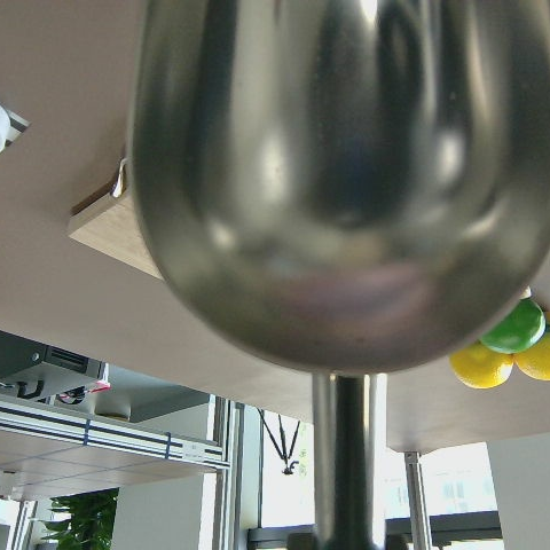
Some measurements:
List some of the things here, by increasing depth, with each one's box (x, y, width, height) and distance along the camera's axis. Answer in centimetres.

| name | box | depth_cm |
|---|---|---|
| wooden board | [68, 191, 94, 87] | 38.1 |
| green lime | [480, 298, 65, 56] | 49.8 |
| yellow lemon | [449, 341, 64, 47] | 55.5 |

